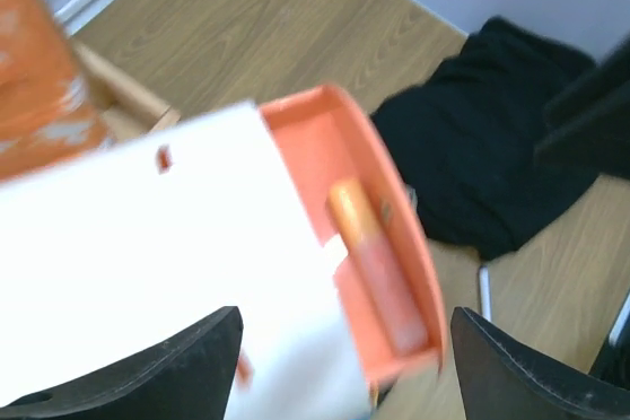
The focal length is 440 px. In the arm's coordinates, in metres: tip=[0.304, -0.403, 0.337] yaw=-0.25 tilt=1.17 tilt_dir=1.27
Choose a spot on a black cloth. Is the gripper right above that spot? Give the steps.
Black cloth: at (460, 132)
Going straight down, the gripper lands at: (332, 342)
Offset right in the picture ~ 0.157 m
Offset up in the picture ~ 0.269 m
Picture right, in the arm's axes = (cos(yaw), sin(yaw)) = (cos(-0.25), sin(-0.25)) = (0.969, -0.247)
Picture up, in the arm's axes = (-sin(yaw), cos(yaw)) = (0.247, 0.969)
Move = offset right * picture right + offset up * picture up = 0.157 * (0.969, -0.247) + 0.269 * (0.247, 0.969) = (0.219, 0.222) m
Goal = tip + move = (0.304, -0.403) + (0.219, 0.222) = (0.523, -0.181) m
Distance to move = sqrt(0.219**2 + 0.222**2) = 0.312 m
Lined up (within 0.02 m)? 0.312 >= 0.02, so no
